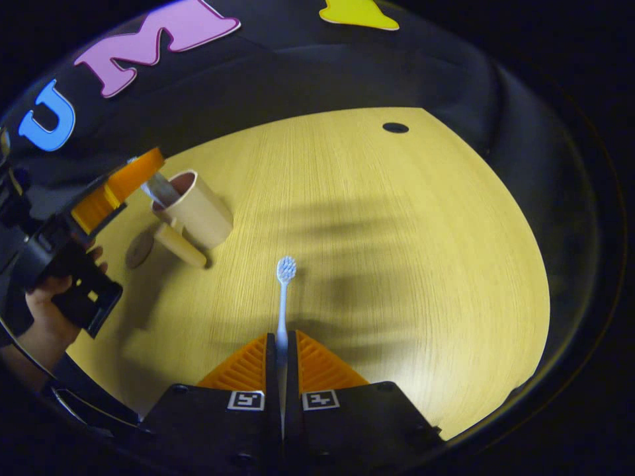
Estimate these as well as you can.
What's the depth of the spot at pixel <456, 271> in this frame (meters)?
=> 0.201 meters
Of the spot at pixel <118, 354> and the spot at pixel <295, 348>, which one is farther from the camera?
=> the spot at pixel <118, 354>
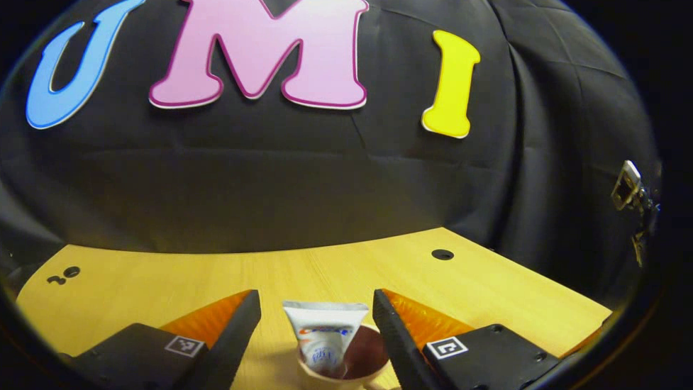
What's the depth of the spot at pixel <411, 47> in this frame (meters)?
=> 0.361 meters
Of the spot at pixel <412, 236> and the spot at pixel <320, 213>, which one is farther from the camera?
=> the spot at pixel <412, 236>
